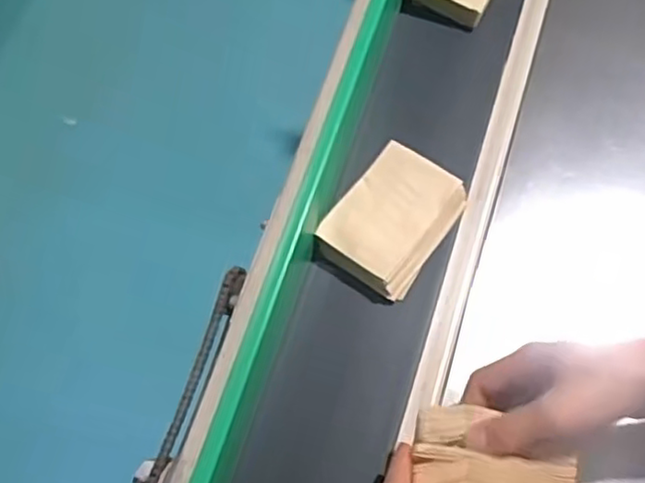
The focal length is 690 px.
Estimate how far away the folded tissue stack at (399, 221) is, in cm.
52.4
